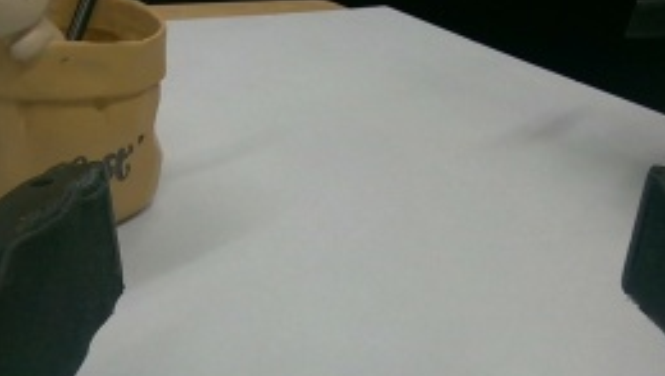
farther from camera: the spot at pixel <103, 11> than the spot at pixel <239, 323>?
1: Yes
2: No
1
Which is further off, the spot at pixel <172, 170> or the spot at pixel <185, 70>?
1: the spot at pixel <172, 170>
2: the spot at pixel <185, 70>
2
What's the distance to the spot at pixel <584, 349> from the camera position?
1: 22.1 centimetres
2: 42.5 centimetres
1
